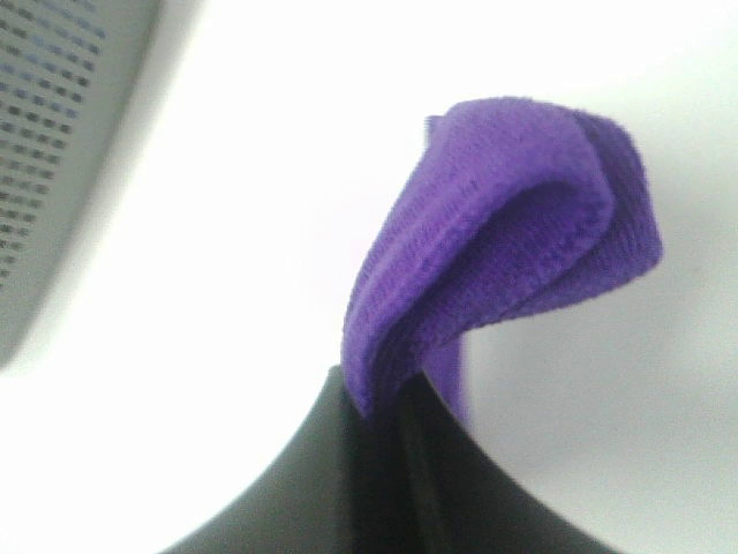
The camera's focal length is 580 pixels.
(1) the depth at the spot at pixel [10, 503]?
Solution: 37.9 cm from the camera.
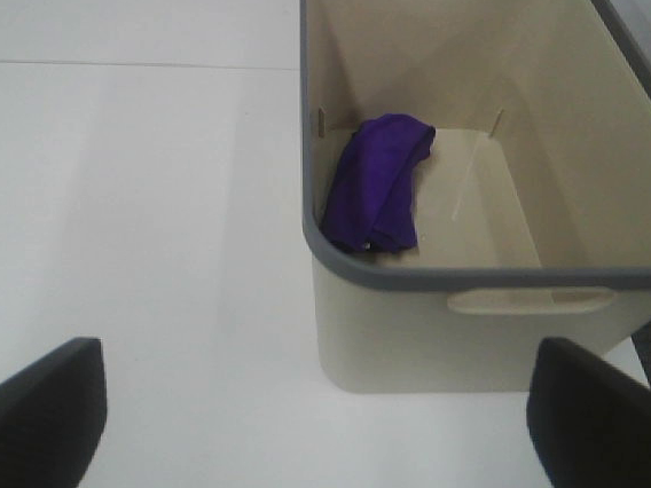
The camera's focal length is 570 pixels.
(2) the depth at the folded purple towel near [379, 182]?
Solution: 54.0 cm from the camera.
